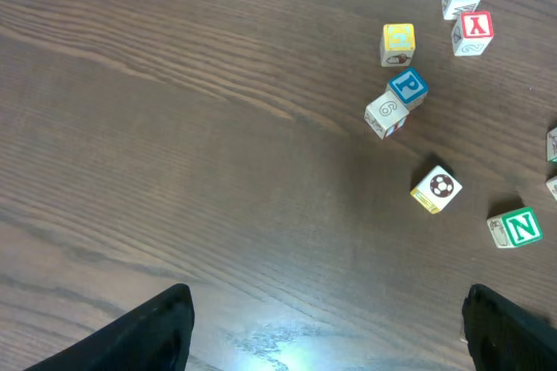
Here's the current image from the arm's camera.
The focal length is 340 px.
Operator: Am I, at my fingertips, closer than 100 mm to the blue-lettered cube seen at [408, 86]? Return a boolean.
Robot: False
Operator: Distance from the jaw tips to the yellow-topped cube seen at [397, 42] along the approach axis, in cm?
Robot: 29.3 cm
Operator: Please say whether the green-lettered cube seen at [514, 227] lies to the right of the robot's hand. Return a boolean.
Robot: True
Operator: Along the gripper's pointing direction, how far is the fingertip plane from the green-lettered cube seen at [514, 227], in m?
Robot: 0.177 m
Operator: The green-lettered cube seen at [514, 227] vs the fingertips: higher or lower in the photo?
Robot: Higher
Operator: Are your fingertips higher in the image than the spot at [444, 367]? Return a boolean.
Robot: True
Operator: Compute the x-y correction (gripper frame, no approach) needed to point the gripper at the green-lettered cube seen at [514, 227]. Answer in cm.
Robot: Right: 16.7 cm, then down: 9.0 cm
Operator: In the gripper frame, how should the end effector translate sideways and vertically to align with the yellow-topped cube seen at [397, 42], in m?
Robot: Right: 0.073 m, then up: 0.054 m
